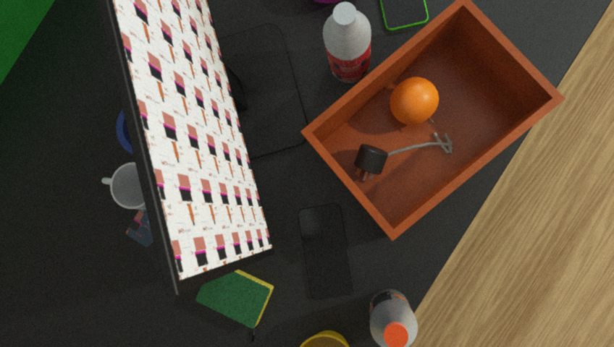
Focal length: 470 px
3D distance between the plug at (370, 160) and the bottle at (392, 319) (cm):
23.8
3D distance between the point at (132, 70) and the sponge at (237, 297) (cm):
49.4
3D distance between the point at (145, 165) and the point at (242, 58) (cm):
52.8
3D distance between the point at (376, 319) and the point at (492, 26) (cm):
43.2
